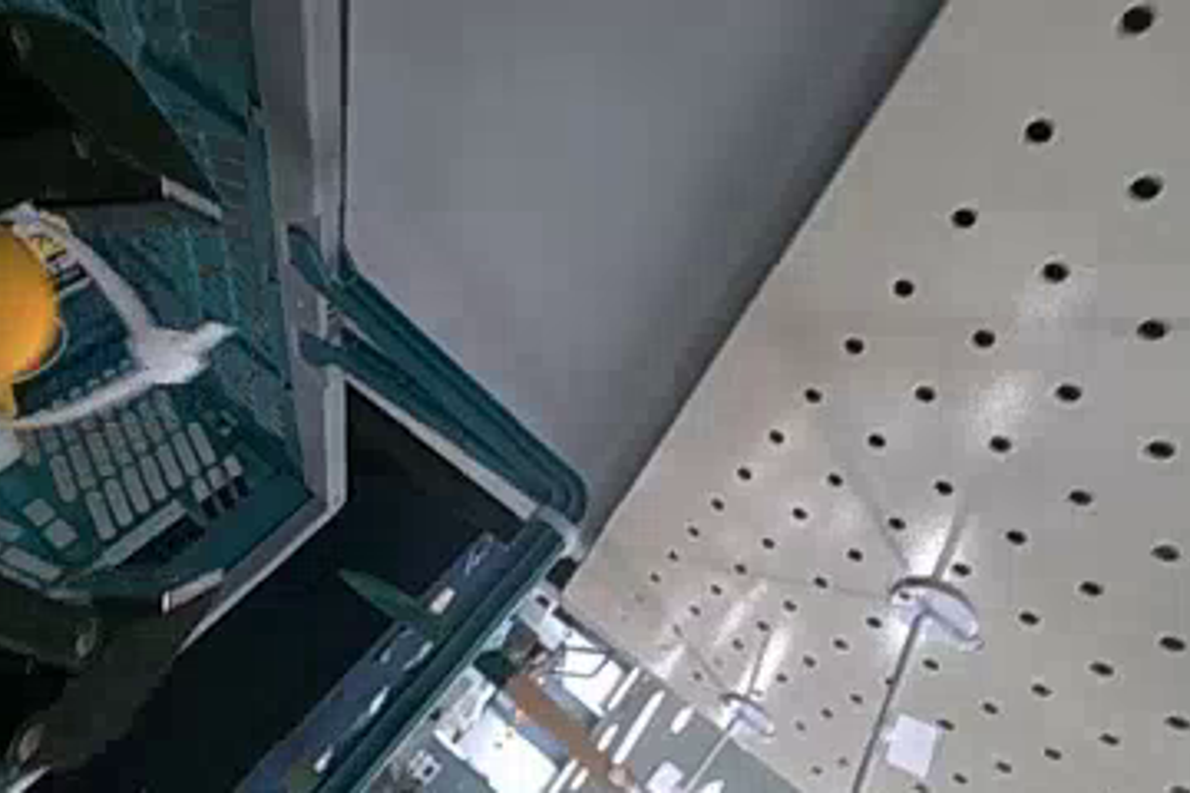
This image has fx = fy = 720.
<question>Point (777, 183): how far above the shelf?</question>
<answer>About 0.0 cm.</answer>
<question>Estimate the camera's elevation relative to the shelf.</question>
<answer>About 26.4 cm.</answer>
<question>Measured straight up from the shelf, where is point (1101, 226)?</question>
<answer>About 3.4 cm.</answer>
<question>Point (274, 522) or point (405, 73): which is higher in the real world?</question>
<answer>Point (274, 522).</answer>
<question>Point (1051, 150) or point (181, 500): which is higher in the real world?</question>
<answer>Point (181, 500).</answer>
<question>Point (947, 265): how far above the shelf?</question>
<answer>About 3.4 cm.</answer>
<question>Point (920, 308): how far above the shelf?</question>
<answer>About 3.5 cm.</answer>
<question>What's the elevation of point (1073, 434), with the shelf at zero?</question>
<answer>About 3.5 cm.</answer>
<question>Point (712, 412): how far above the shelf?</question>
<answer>About 3.6 cm.</answer>
